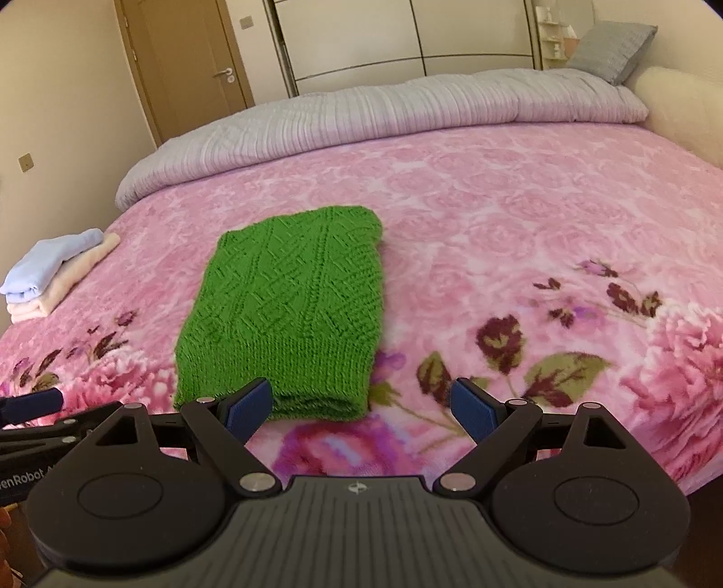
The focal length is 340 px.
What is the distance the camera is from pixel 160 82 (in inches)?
68.83

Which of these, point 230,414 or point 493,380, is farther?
point 493,380

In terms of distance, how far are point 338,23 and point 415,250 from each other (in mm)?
2084

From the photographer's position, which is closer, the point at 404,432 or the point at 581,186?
the point at 404,432

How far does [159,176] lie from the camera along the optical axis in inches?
38.44

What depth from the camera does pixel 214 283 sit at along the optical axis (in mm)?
336

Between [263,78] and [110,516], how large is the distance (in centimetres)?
243.6

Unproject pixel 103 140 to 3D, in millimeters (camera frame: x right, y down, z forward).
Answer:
(-1680, -1096, 1530)

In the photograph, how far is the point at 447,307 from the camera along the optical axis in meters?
0.306

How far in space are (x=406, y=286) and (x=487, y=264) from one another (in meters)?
0.095

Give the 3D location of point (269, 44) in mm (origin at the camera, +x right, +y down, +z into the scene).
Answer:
(-589, -1716, 1649)

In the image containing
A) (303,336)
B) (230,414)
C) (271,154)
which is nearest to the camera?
(230,414)

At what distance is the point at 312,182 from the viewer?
701 millimetres

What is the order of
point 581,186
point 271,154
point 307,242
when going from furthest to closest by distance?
point 271,154, point 581,186, point 307,242

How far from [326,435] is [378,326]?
0.095m

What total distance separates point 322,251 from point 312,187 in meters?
0.418

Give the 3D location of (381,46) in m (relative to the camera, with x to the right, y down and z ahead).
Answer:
(0.133, -1.644, 1.660)

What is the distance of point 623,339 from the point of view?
22.4 centimetres

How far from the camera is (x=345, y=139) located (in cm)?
90.1

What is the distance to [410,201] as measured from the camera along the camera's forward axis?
1.748 feet

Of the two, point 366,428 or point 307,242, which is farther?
point 307,242

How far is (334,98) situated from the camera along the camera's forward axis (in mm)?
978

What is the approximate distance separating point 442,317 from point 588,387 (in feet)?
0.465
